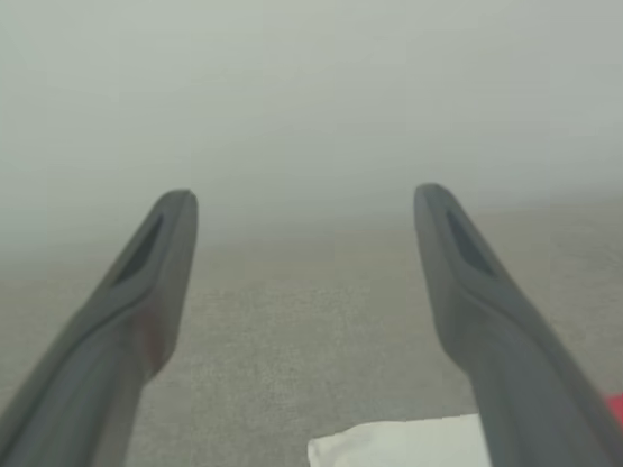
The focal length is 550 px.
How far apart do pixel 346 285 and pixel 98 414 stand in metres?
0.339

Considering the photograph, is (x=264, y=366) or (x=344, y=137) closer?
(x=264, y=366)

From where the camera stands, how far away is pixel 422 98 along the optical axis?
1.933ft

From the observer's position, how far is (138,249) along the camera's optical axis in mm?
88

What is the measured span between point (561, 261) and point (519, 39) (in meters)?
0.276

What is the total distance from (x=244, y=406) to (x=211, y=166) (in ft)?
1.047

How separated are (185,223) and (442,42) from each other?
0.525 meters

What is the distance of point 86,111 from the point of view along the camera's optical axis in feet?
1.694

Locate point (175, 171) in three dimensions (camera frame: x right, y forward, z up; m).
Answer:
(-0.143, 0.575, 0.066)

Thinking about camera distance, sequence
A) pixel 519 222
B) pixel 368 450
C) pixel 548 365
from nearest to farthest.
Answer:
pixel 548 365, pixel 368 450, pixel 519 222

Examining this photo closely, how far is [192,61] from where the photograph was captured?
508mm

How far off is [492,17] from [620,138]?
279 mm

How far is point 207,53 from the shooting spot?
507 mm

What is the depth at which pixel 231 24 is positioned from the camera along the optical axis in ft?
1.623

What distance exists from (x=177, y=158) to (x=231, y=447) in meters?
0.342

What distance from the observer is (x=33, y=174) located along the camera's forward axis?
1.786ft

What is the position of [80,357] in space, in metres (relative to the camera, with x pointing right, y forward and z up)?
(-0.029, 0.071, -0.015)

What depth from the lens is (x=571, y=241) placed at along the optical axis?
17.83 inches

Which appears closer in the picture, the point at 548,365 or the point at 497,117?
the point at 548,365

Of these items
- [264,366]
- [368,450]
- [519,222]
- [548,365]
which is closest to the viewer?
[548,365]

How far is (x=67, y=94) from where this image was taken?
0.502 meters

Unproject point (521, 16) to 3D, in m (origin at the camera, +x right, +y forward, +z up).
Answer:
(0.224, 0.556, 0.232)
